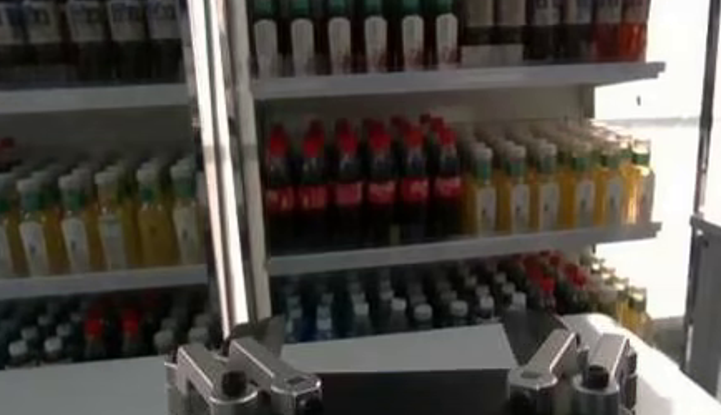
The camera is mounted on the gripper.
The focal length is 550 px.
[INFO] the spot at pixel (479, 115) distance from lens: 1482 millimeters
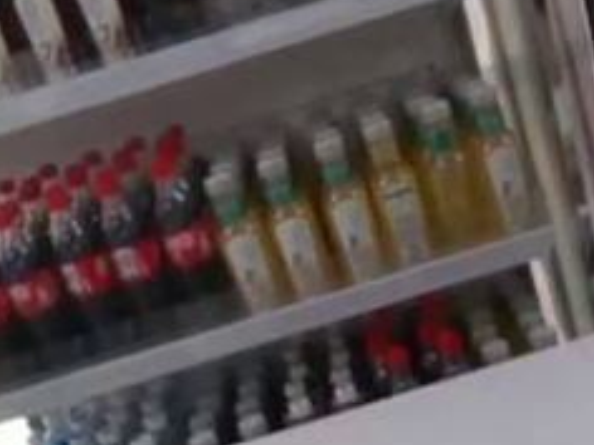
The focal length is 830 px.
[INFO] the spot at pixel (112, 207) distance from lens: 1118 millimeters
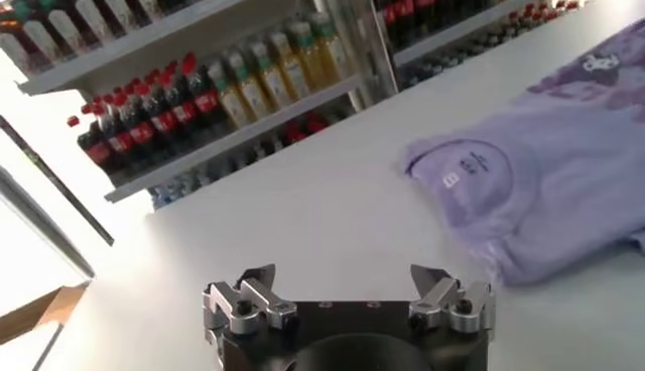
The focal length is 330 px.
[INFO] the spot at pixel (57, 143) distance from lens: 1515 millimeters
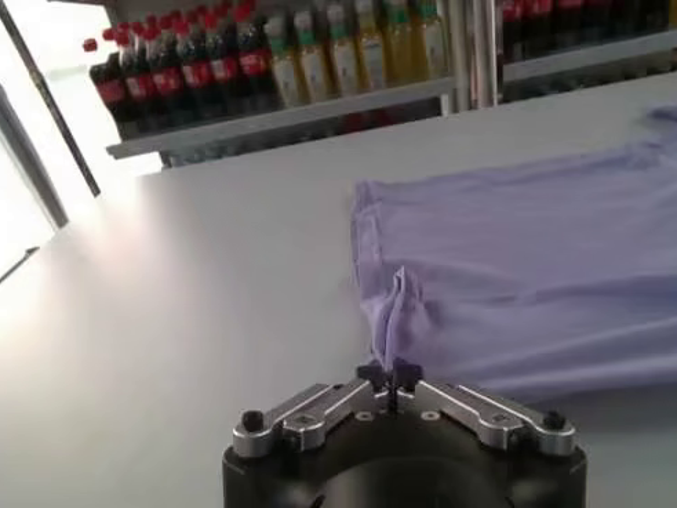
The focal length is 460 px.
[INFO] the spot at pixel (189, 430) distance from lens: 265 millimeters
